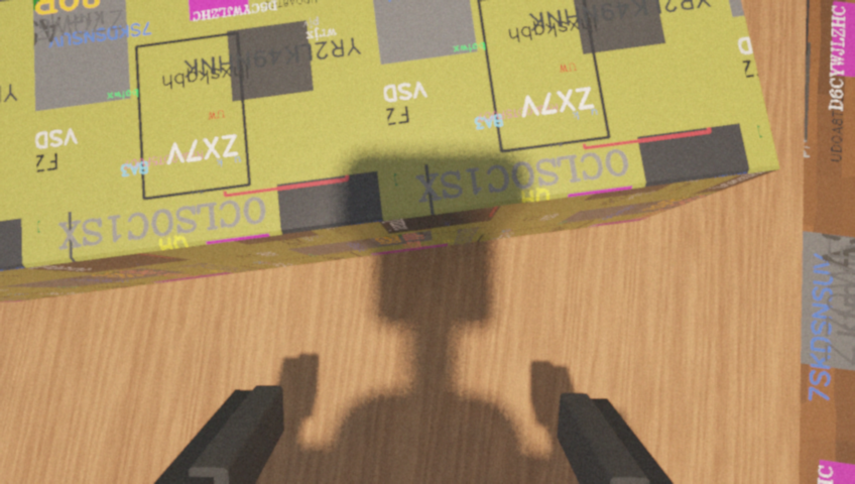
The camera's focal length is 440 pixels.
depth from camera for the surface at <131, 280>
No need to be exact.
14 centimeters
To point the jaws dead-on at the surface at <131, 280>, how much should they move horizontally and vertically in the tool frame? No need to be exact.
9 centimeters to the left, 3 centimeters up
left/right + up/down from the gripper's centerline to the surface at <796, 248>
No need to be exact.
13 centimeters to the right, 3 centimeters up
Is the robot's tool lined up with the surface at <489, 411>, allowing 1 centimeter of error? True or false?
False
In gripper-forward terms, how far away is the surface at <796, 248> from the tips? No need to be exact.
5 centimeters
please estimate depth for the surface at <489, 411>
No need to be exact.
15 centimeters
